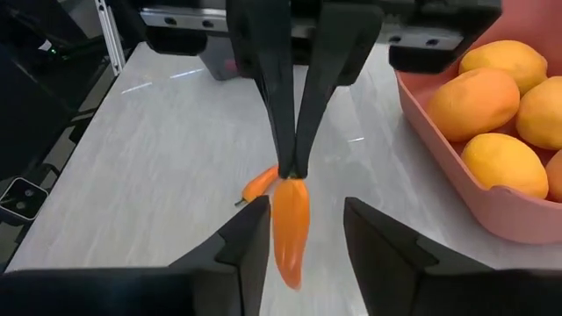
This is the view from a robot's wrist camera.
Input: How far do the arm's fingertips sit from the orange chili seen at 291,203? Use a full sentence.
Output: From the end effector fingertips to the orange chili seen at 291,203 it is 2.8 cm.
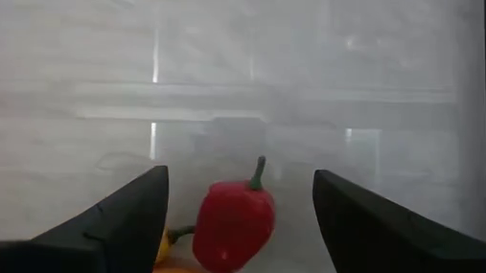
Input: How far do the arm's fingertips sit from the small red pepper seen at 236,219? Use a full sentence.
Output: From the end effector fingertips to the small red pepper seen at 236,219 it is 1.9 cm.
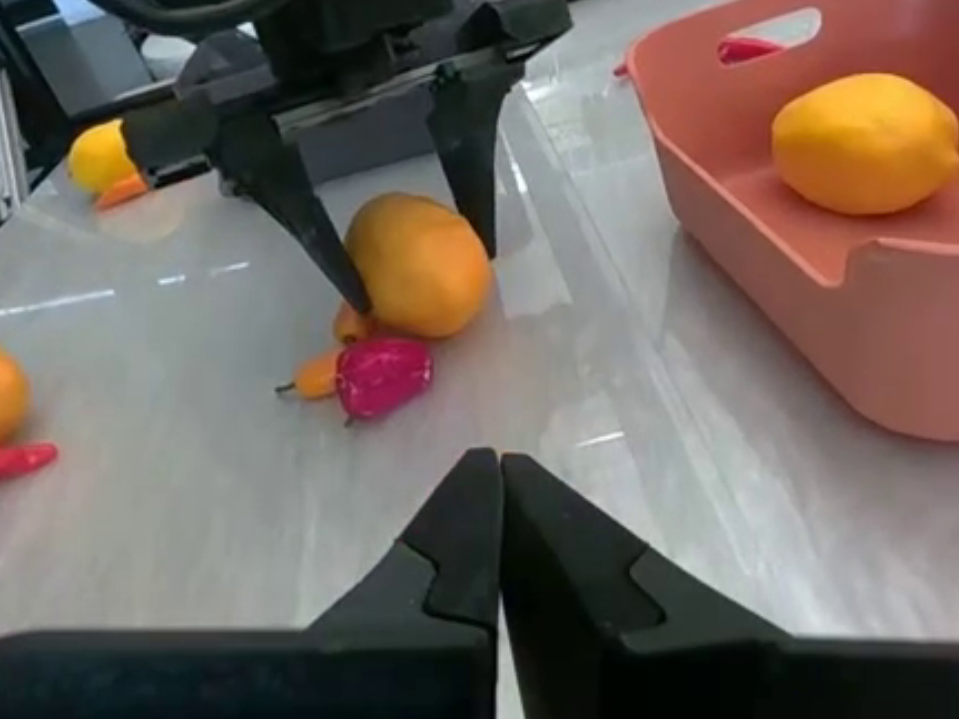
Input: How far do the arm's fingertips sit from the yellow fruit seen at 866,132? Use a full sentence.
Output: From the end effector fingertips to the yellow fruit seen at 866,132 it is 24.6 cm.
